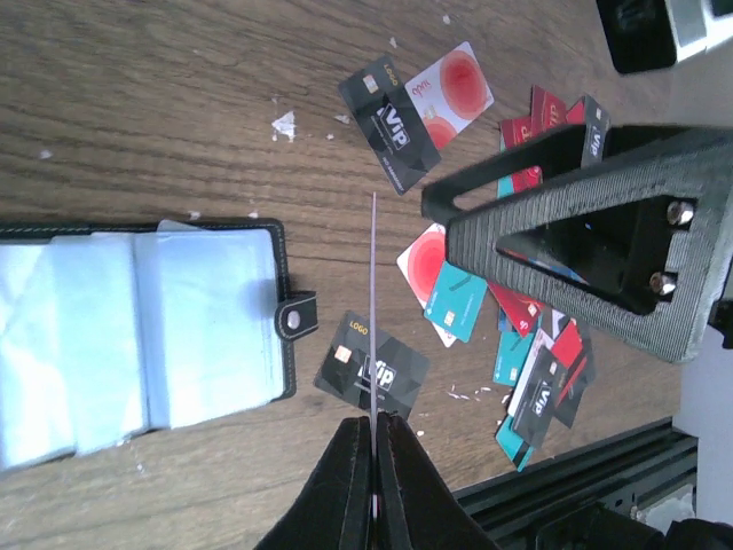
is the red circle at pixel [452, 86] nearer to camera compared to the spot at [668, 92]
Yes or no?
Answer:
yes
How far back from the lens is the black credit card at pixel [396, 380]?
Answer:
32.0 centimeters
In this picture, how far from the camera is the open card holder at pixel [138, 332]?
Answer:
21.1 centimeters
